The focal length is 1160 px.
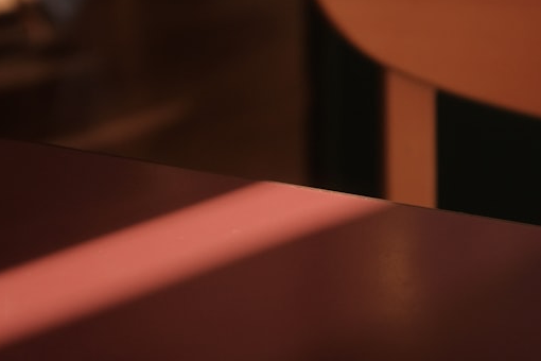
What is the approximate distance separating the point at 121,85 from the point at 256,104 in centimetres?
30

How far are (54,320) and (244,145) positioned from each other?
1.72 meters

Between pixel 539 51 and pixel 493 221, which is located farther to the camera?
pixel 539 51

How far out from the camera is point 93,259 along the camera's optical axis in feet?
1.49

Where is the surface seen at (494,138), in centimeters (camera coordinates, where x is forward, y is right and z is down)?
(119, 23, -4)

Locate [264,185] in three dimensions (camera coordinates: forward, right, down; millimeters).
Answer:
(498, -2, 2)

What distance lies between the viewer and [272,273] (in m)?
0.44

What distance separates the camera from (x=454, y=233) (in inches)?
18.0

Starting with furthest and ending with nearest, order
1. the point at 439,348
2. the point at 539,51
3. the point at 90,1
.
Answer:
the point at 90,1
the point at 539,51
the point at 439,348

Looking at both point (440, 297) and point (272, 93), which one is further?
point (272, 93)

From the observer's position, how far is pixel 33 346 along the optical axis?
403 millimetres

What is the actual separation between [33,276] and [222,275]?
72 millimetres

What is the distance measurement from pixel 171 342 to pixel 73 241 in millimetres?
89

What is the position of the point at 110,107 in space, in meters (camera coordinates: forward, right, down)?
(2.31, -0.31, -0.14)

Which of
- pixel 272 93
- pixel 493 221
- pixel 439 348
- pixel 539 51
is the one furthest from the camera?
pixel 272 93

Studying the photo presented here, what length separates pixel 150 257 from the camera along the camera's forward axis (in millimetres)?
453

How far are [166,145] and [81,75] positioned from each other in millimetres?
416

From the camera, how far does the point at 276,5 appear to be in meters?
2.80

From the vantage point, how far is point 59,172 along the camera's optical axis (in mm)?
526

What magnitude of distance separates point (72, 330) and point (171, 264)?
0.17 feet

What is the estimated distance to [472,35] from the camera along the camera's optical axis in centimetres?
69

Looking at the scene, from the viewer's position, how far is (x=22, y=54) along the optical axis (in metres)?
2.60

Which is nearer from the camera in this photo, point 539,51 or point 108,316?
point 108,316
